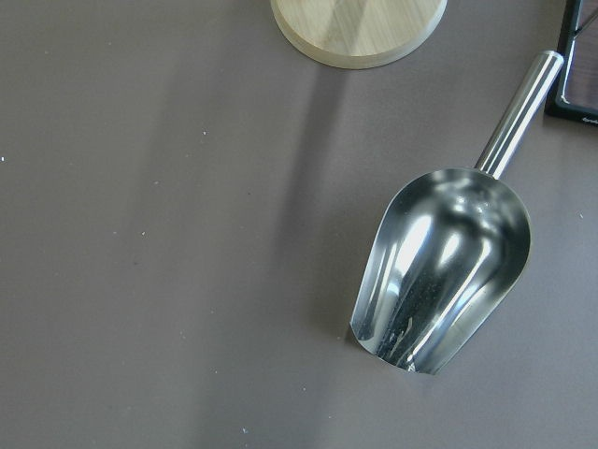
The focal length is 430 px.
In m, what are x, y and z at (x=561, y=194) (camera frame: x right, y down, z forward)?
(0.196, -0.022, 0.325)

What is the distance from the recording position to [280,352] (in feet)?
1.061

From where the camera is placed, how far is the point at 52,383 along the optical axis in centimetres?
33.3

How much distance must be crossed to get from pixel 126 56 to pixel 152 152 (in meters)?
0.092

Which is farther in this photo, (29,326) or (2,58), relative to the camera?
(2,58)

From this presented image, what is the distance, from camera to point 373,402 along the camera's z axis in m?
0.312

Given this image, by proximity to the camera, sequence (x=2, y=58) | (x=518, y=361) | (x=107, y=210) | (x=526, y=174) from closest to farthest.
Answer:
(x=518, y=361)
(x=526, y=174)
(x=107, y=210)
(x=2, y=58)

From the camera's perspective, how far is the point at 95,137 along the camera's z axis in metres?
0.365

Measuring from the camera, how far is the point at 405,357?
0.302 metres

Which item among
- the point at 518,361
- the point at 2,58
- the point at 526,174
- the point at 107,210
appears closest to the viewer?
the point at 518,361

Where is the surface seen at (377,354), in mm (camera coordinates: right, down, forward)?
(55, 94, 309)

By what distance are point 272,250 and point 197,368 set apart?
105mm

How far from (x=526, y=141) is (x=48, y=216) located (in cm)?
38.8

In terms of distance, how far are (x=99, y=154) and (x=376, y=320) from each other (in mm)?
261

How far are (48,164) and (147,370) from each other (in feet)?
0.630

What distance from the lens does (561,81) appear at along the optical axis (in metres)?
0.328

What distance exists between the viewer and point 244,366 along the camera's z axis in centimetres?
32.4

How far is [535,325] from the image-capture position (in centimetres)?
31.1

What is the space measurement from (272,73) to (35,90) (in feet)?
0.689

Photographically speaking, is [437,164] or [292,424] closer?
[292,424]

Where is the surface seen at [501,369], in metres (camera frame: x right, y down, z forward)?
(0.144, 0.104, 0.309)

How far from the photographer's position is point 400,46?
34.6cm

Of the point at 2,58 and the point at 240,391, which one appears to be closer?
the point at 240,391
